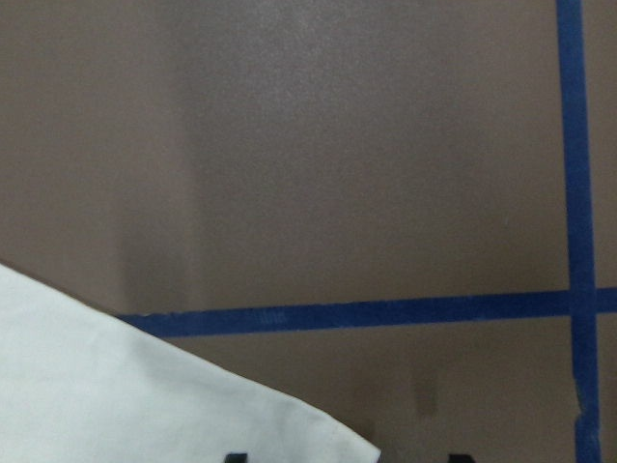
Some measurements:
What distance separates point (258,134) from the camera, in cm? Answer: 17.2
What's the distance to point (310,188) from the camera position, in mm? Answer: 173
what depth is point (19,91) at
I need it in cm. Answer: 17.2
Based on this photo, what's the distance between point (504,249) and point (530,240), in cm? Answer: 1.1
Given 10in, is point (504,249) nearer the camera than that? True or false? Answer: true
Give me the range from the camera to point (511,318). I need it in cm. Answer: 17.4
